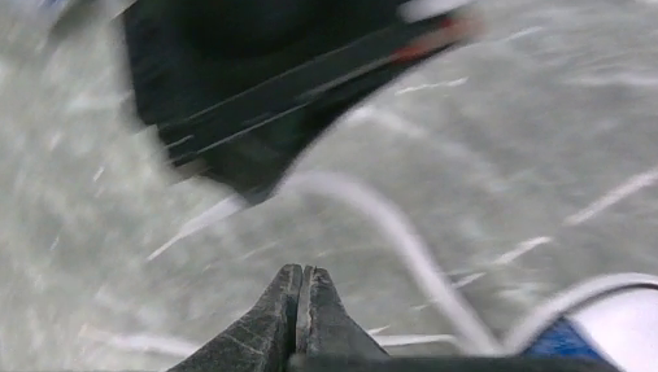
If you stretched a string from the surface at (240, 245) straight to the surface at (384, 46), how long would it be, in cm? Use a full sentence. The Euclidean distance from the surface at (240, 245) to the surface at (384, 46) measures 18.0 cm.
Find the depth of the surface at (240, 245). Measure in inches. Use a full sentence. In this image, the depth of the surface at (240, 245) is roughly 11.9 in.
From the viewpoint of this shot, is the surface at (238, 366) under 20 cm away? Yes.
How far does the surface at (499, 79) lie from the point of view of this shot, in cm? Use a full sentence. The estimated depth of the surface at (499, 79) from the camera is 32.9 cm.
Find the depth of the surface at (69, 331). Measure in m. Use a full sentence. The depth of the surface at (69, 331) is 0.292 m.
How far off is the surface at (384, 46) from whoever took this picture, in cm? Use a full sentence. Looking through the camera, the surface at (384, 46) is about 15.0 cm away.
